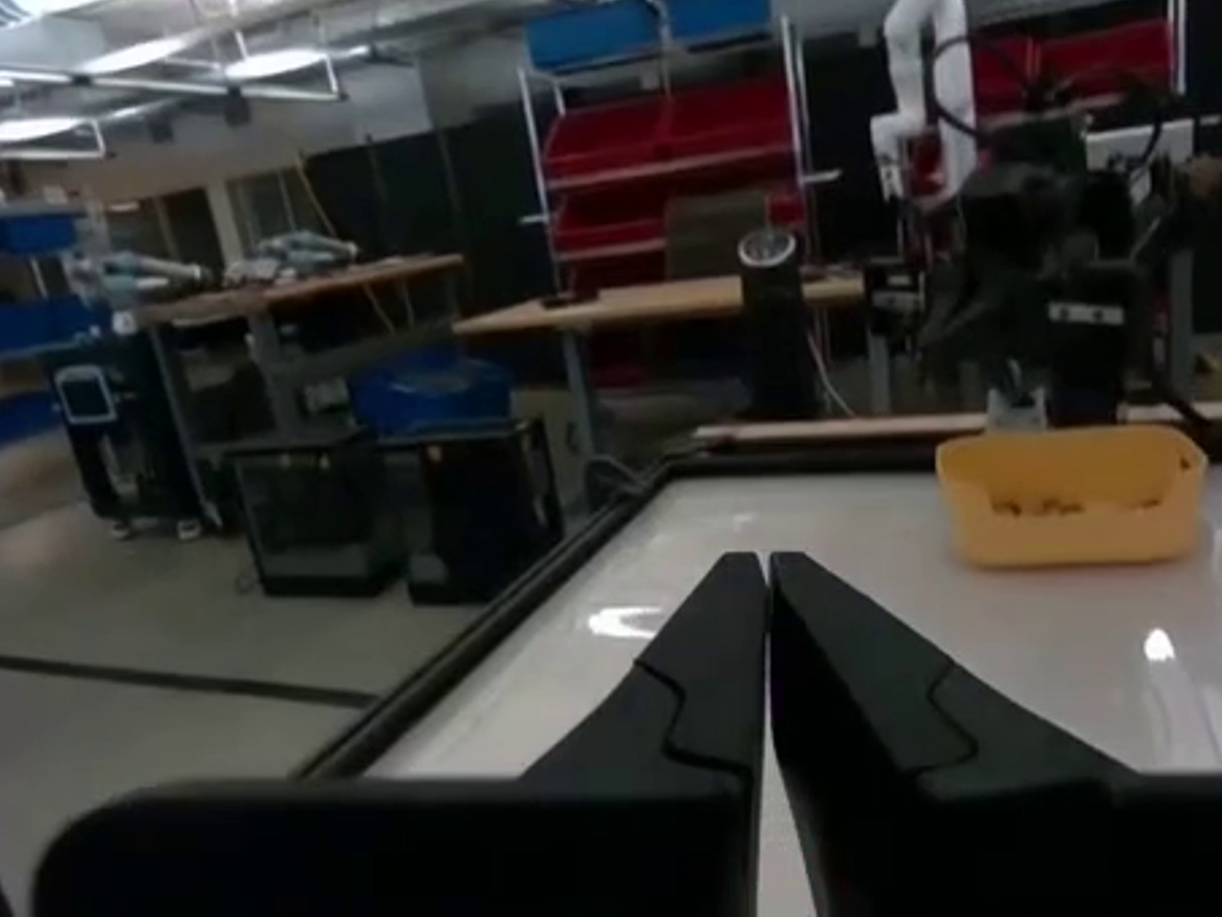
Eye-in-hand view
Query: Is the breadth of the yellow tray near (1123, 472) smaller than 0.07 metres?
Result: No.
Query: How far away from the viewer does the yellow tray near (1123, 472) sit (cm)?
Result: ~58.3 centimetres.
